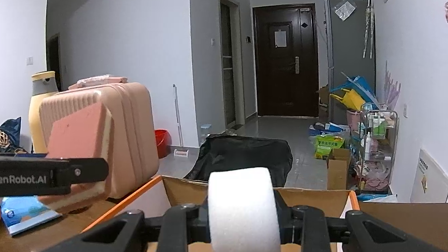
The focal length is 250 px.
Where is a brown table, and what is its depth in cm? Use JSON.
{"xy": [412, 224], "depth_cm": 33.8}
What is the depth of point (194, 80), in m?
2.757
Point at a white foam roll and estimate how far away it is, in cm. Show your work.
Position in the image: (240, 193)
Edge pixels: (208, 221), (277, 214)
Span in the image = √((277 - 208)² + (221 - 214)²) = 69 px
True span ≈ 2.6 cm
Distance from the camera = focal length · true span / span in the image = 250 · 2.6 / 69 = 9.4 cm
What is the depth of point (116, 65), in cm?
300.7
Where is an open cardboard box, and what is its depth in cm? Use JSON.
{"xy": [311, 196], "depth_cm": 36.4}
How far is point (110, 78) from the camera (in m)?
0.486
